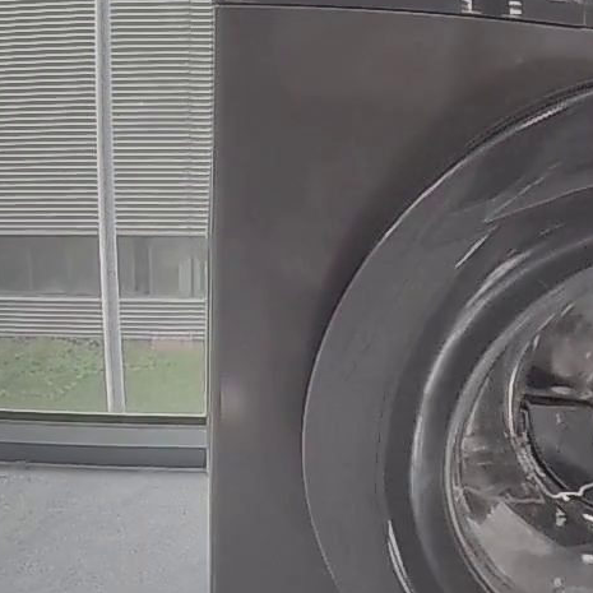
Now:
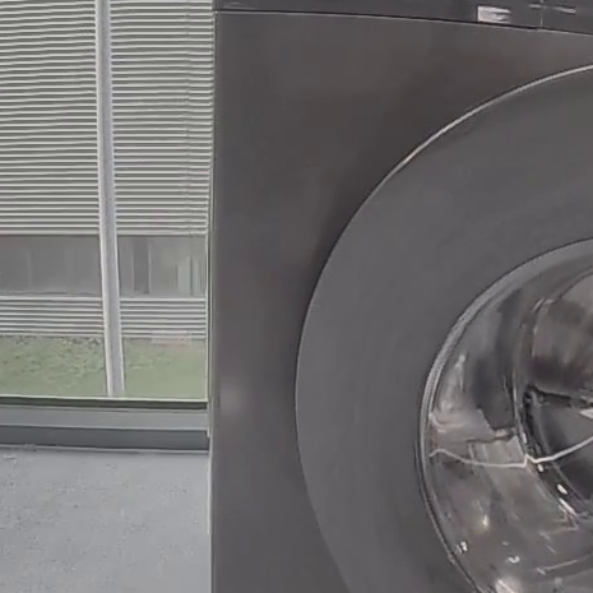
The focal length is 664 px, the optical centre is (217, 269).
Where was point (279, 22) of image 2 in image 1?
[287, 15]
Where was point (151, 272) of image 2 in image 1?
[151, 272]
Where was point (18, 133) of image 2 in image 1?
[13, 138]
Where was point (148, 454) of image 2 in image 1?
[145, 473]
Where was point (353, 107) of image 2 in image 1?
[372, 113]
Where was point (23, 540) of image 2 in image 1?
[16, 563]
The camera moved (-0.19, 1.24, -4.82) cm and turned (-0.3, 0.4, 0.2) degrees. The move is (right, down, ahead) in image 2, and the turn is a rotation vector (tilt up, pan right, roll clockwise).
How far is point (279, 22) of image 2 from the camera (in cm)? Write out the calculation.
Match in image 1: (287, 15)
Lens distortion: too large to triangulate
Depth by eye ≈ 40.2 cm
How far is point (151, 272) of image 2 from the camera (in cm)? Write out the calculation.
Match in image 1: (151, 272)
Lens distortion: small
Corrected for the turn = (151, 272) rotated by (0.3, -0.4, -0.2) degrees = (146, 269)
Shift in x = 146 − 151 = -5 px, too small to triangulate
Depth by eye ≈ 116.1 cm
